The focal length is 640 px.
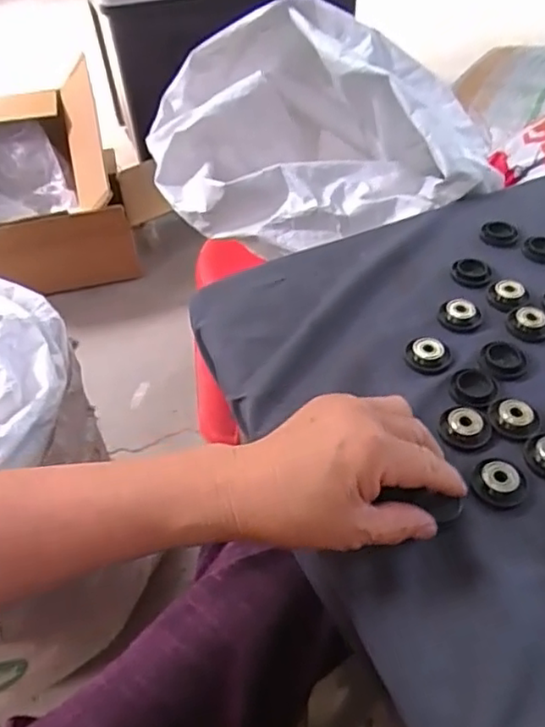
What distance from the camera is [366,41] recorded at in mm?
705

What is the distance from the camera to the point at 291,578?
1.415ft

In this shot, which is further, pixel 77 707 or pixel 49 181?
pixel 49 181

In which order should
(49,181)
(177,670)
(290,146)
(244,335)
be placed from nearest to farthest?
(177,670)
(244,335)
(290,146)
(49,181)

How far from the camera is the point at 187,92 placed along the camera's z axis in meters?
0.802

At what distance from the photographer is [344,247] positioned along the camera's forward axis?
22.24 inches

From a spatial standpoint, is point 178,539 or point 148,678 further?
point 148,678

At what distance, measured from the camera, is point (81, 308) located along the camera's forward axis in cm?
137.0

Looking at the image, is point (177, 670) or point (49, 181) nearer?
point (177, 670)

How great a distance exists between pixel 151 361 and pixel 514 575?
87.1 centimetres

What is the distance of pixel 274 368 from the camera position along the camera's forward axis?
0.461 metres

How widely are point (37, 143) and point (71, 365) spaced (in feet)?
2.794

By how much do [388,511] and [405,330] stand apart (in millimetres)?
180

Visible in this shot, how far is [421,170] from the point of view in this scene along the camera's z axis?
2.510 ft

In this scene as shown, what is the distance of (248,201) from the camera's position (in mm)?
656

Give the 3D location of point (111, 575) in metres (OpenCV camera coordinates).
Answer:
(-0.164, 0.216, 0.674)

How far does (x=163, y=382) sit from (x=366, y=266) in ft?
2.157

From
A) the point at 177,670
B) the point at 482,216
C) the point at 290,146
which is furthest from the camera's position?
the point at 290,146

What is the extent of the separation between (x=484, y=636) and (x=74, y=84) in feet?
4.072

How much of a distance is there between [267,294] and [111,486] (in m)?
0.240

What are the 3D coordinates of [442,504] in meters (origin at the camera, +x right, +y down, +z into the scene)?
(0.098, 0.081, 0.371)

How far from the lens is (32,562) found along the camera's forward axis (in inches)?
12.40

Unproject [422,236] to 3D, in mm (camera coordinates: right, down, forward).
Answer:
(135, -114, 564)
